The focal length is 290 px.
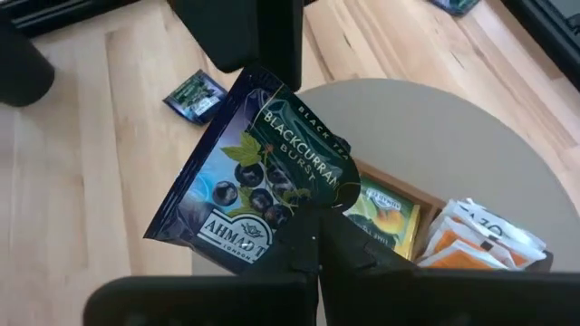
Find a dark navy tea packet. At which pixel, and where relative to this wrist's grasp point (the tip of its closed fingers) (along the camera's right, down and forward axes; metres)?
(249, 172), offset (-0.024, -0.016, -0.004)

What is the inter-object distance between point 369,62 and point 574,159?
236 millimetres

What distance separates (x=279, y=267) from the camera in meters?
0.060

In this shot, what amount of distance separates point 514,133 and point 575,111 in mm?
71

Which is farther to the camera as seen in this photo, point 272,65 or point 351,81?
point 351,81

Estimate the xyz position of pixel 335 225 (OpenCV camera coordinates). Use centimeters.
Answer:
(1.4, 1.7, 8.3)

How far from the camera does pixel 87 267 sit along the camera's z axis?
0.315m

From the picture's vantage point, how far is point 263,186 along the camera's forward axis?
10.7cm

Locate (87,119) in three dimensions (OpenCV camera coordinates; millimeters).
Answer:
(-264, -60, 385)

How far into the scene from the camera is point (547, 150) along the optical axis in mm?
303

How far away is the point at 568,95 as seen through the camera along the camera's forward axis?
321 millimetres

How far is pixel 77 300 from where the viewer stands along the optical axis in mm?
304

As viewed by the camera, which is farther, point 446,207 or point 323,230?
point 446,207

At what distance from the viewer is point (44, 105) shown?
0.402m

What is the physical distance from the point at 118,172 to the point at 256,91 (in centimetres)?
31.6

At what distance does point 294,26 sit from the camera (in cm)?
11.2

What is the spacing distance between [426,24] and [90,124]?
0.456 m

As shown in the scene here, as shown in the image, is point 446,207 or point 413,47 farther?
point 413,47
